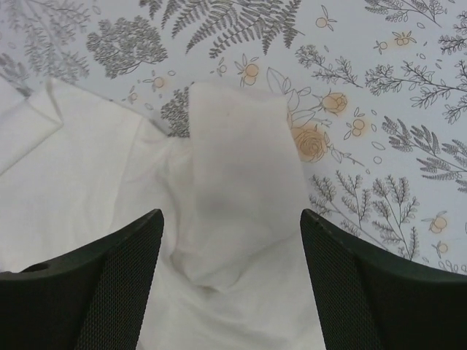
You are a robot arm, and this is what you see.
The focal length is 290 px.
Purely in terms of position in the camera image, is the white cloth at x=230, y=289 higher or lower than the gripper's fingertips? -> Lower
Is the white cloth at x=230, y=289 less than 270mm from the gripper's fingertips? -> Yes
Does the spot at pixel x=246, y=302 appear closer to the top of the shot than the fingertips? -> No
